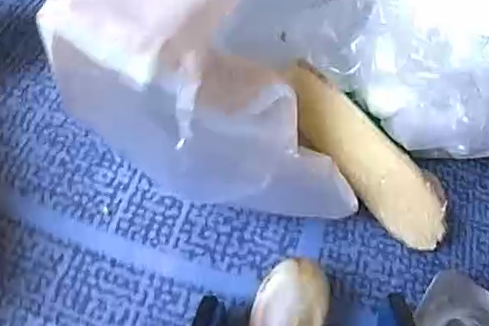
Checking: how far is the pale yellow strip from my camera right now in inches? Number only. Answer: 5.6
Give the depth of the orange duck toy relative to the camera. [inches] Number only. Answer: orange duck toy not visible
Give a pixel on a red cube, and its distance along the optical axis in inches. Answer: not in view
